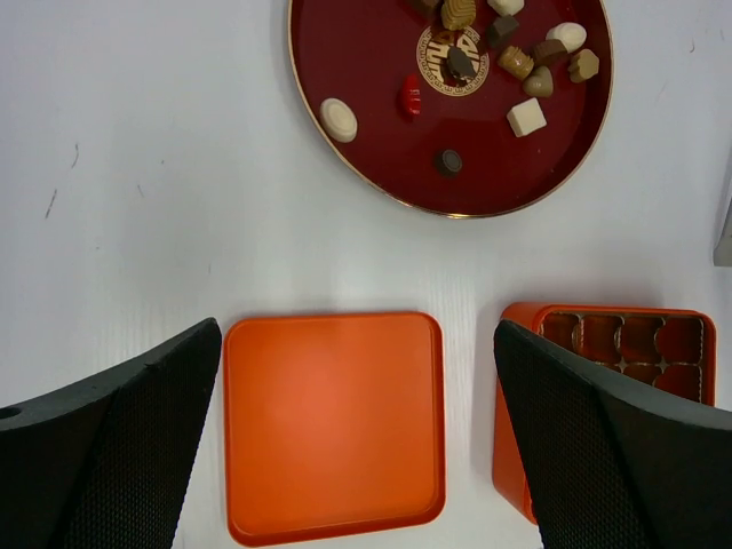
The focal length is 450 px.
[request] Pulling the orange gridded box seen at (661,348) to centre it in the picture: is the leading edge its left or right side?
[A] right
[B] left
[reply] B
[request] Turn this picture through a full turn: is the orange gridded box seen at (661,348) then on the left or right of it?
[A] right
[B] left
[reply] A
